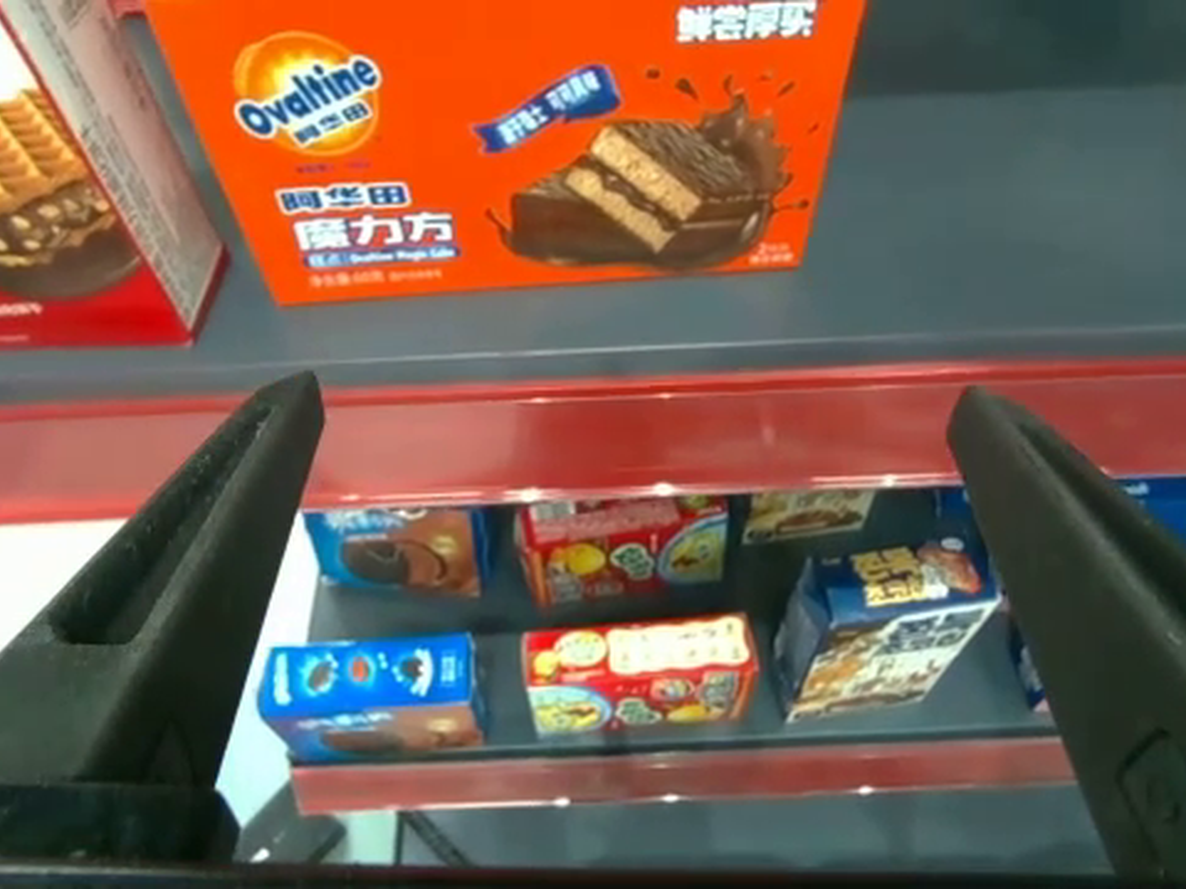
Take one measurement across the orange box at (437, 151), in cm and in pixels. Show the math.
Real size ≈ 17.3 cm
Edges: (208, 151), (828, 151)
Apparent size = 828 - 208 = 620 px
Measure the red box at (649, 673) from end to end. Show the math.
Real size ≈ 14.7 cm
Edges: (526, 685), (757, 664)
Apparent size = √((757 - 526)² + (685 - 664)²) = 232 px
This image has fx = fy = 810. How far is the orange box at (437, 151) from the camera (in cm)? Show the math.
Depth = focal length × real size / apparent size = 810 × 17.3 / 620 = 22.6 cm
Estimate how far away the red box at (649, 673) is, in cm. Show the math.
Depth = focal length × real size / apparent size = 810 × 14.7 / 232 = 51.3 cm
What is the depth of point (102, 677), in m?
0.075
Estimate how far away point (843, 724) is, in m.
0.564
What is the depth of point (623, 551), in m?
0.582
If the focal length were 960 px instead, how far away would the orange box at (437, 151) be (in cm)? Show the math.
Depth = focal length × real size / apparent size = 960 × 17.3 / 620 = 26.8 cm
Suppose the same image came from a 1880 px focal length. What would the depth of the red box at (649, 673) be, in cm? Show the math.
Depth = focal length × real size / apparent size = 1880 × 14.7 / 232 = 119.1 cm
